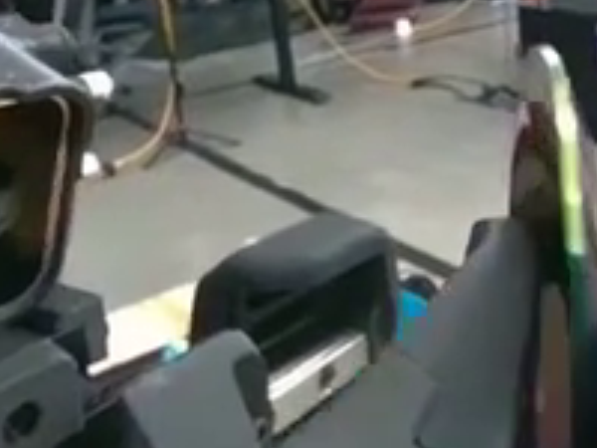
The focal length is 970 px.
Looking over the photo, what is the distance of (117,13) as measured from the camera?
15.438ft

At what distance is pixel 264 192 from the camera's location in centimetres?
356.5

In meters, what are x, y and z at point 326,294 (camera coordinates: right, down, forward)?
(0.007, 0.015, 0.215)

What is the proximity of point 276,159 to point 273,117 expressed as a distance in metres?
0.581

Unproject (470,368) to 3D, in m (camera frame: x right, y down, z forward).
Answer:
(0.013, 0.010, 0.071)

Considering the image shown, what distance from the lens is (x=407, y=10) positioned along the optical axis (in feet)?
18.550

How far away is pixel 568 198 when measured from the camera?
0.290 feet

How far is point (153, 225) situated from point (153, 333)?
2.789 m

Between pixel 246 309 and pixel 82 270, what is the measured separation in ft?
10.054

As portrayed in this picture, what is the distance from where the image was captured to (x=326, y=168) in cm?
367.1

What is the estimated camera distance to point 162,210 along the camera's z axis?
3.594 m

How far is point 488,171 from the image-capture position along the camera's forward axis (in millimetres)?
3343

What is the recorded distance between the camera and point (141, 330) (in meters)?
0.694

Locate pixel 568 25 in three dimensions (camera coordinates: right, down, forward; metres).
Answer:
(1.002, -0.735, 3.460)

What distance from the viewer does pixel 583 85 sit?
346.2 cm

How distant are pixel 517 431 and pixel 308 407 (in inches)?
5.92
